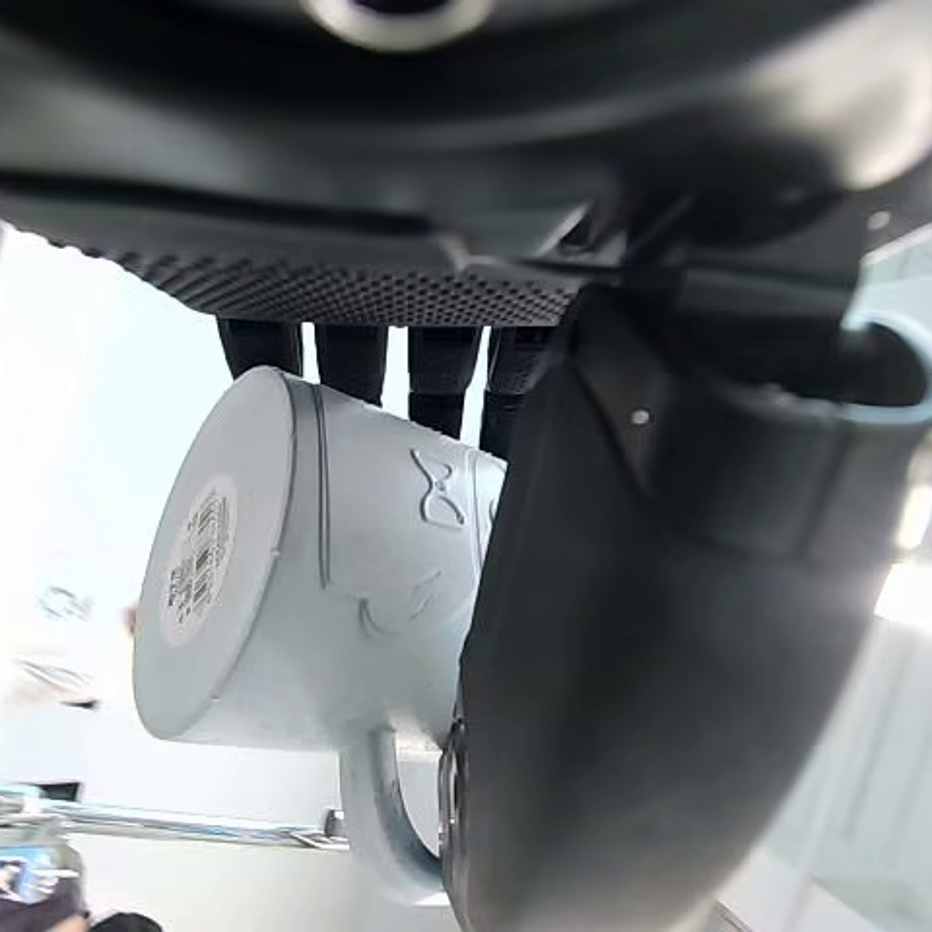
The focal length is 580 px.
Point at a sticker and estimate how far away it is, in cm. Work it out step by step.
Location: (202, 552)
Opposite edges: (173, 646), (224, 476)
Span in pixels = sqrt((224 - 173)^2 + (646 - 476)^2) = 177 px
Real span: about 3.1 cm
Depth = focal length * real span / span in pixels = 580 * 3.1 / 177 = 10.2 cm
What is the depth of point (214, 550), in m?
0.097
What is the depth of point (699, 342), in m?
0.045
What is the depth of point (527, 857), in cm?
6.2
